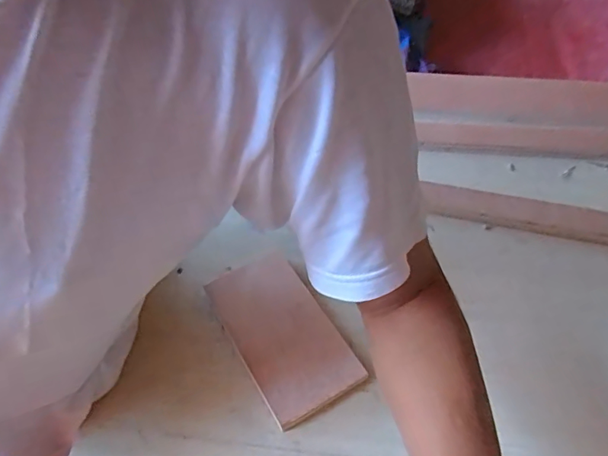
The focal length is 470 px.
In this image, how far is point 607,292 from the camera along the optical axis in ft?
1.71

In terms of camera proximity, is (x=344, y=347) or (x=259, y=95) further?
(x=344, y=347)

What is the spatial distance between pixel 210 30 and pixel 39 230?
116 mm

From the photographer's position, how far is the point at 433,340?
1.088ft

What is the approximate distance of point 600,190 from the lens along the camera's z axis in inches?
24.49

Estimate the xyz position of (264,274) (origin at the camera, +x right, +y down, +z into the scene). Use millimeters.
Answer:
(-45, 53, 532)

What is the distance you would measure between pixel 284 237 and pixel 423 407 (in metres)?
0.27

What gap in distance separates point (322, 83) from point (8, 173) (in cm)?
13.4

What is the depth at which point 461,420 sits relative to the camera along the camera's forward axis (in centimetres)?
30.6

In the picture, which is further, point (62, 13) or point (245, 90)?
point (245, 90)

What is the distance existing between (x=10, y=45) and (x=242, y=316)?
1.252ft

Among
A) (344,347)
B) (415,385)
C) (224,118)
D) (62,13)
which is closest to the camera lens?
(62,13)

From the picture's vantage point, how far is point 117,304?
0.959ft

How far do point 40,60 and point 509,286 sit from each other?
0.52 meters

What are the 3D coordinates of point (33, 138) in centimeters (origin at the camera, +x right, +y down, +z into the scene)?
(-10.6, -3.5, 18.4)

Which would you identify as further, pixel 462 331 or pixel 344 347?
pixel 344 347

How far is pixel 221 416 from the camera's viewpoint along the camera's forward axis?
476 millimetres

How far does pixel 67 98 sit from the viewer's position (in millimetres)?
180

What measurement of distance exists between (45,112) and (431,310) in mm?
270

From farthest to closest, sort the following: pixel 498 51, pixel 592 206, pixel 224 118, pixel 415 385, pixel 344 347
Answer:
1. pixel 498 51
2. pixel 592 206
3. pixel 344 347
4. pixel 415 385
5. pixel 224 118

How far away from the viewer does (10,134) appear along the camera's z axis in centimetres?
18.1

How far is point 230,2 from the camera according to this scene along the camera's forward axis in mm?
184

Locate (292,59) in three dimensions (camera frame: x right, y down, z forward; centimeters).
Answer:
(-0.5, -7.1, 19.7)
